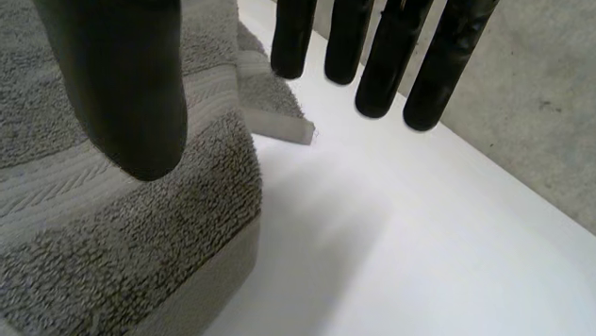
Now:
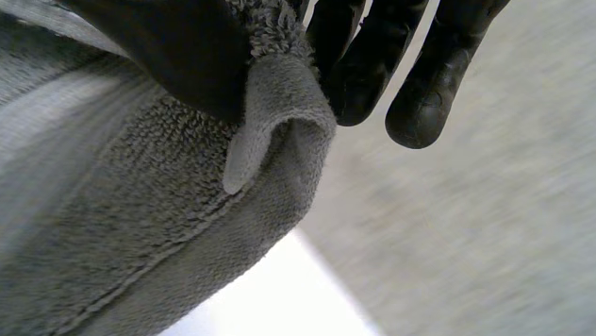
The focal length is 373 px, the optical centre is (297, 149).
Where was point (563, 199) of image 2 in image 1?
out of view
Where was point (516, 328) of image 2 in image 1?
out of view
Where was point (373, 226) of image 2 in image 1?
[570, 94]
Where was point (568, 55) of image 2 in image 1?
out of view
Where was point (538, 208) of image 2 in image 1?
out of view
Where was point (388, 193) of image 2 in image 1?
[583, 50]
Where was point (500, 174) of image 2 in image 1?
out of view
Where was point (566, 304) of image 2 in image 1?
out of view
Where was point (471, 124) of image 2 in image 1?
out of view
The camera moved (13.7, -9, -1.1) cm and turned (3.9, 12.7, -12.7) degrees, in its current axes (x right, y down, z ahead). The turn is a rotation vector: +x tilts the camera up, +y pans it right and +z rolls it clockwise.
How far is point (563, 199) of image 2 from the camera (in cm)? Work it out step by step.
Match in image 1: out of view, so can't triangulate
Estimated depth ≈ 50.3 cm
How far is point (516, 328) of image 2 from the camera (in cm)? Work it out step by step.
Match in image 1: out of view, so can't triangulate
Estimated depth ≈ 53.6 cm
